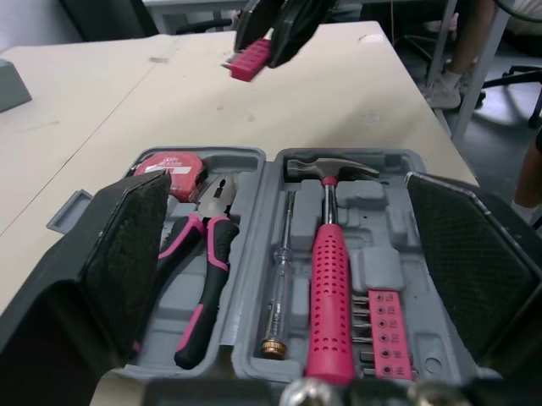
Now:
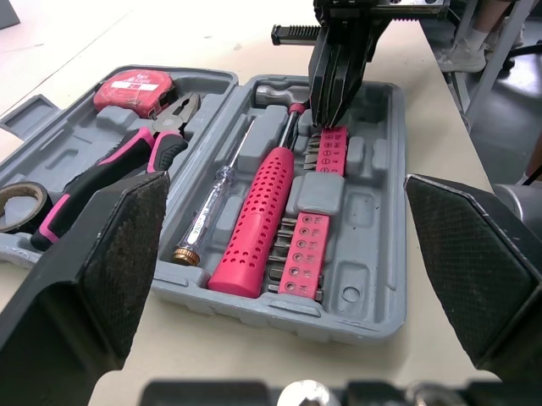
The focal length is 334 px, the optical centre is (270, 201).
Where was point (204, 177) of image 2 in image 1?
[268, 263]
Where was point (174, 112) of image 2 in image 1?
[214, 195]
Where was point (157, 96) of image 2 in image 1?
[194, 178]
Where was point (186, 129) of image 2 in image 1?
[232, 212]
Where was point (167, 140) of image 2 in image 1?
[219, 227]
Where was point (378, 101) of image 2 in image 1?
[397, 164]
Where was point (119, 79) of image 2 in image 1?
[151, 164]
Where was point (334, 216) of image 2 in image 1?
[401, 290]
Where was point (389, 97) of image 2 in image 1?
[408, 161]
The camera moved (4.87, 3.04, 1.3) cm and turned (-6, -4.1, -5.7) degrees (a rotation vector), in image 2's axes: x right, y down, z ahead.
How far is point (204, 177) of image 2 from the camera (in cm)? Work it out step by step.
In image 1: (268, 263)
Lens distortion: small
Corrected for the turn = (268, 263) rotated by (6, 4.1, 5.7) degrees = (287, 228)
Shift in x = 287 - 204 = 83 px
Pixels from centre = 287 - 270 = 17 px
Depth = (focal length · move right - pixels from centre · move ahead) / shift = (334 · 4.87 - 17 · 1.3) / 83 = (1626.58 - 22.1) / 83 = 1604.48 / 83 = 19.3 cm
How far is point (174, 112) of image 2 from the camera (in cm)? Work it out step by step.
In image 1: (214, 195)
Lens distortion: small
Corrected for the turn = (214, 195) rotated by (6, 4.1, 5.7) degrees = (241, 156)
Shift in x = 241 - 174 = 67 px
Pixels from centre = 241 - 270 = -29 px
Depth = (focal length · move right - pixels from centre · move ahead) / shift = (334 · 4.87 - (-29) · 1.3) / 67 = (1626.58 - (-37.7)) / 67 = 1664.28 / 67 = 24.8 cm
